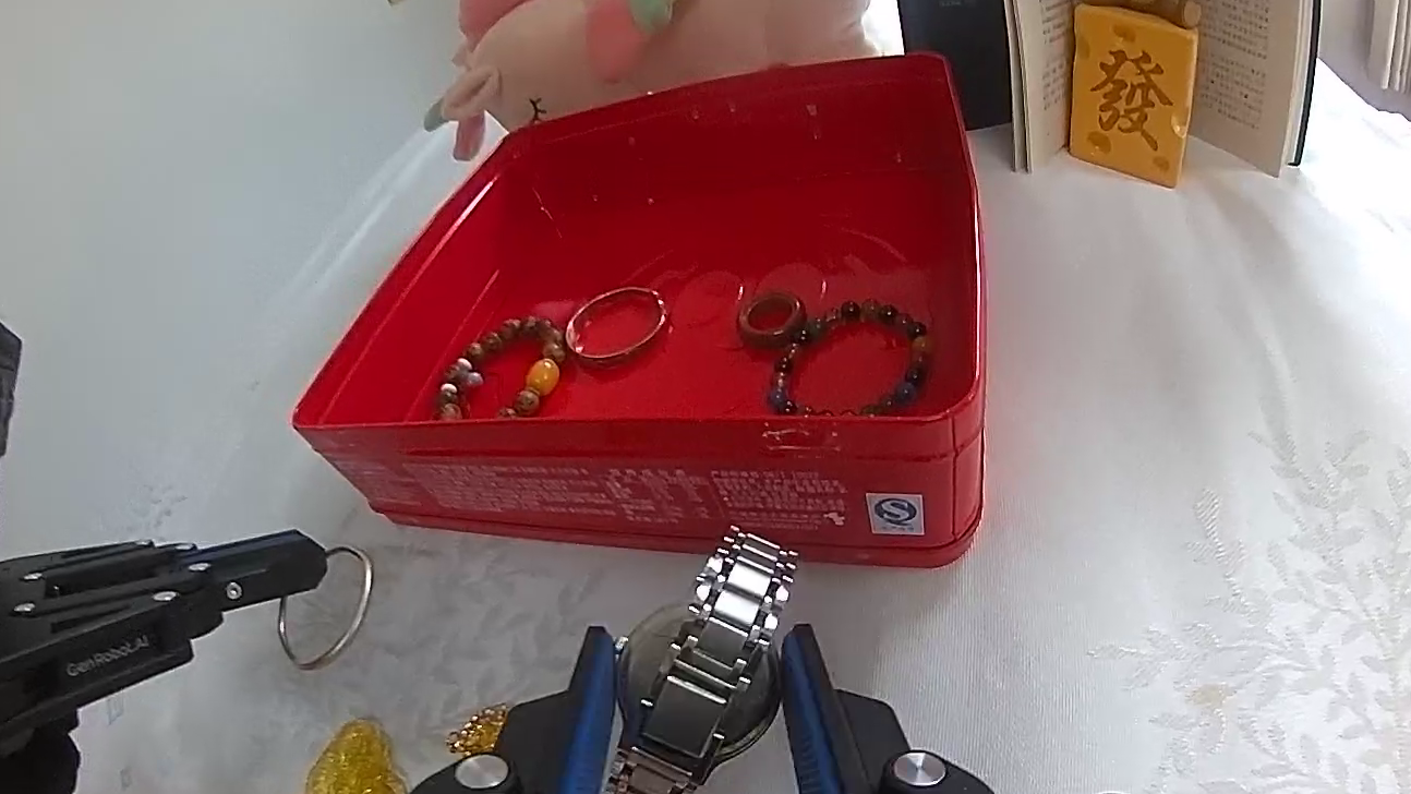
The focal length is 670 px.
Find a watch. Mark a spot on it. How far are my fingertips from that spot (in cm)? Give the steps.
Where the fingertips would meet: at (702, 656), depth: about 12.9 cm
Watch: at (671, 746), depth: about 11.0 cm
Forward = object depth - fingertip depth = 11.0 - 12.9 = -1.9 cm
Right of the fingertips: about -0.6 cm
Down from the fingertips: about 1.2 cm
Total distance = sqrt(forward^2 + right^2 + down^2) = sqrt((-1.9)^2 + (-0.6)^2 + 1.2^2) = 2.3 cm
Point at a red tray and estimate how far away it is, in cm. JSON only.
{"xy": [828, 184], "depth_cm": 32.5}
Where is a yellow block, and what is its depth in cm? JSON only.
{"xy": [1131, 61], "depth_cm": 22.8}
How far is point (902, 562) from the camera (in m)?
0.19
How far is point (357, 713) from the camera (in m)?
0.22
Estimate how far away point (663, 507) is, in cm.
19.8
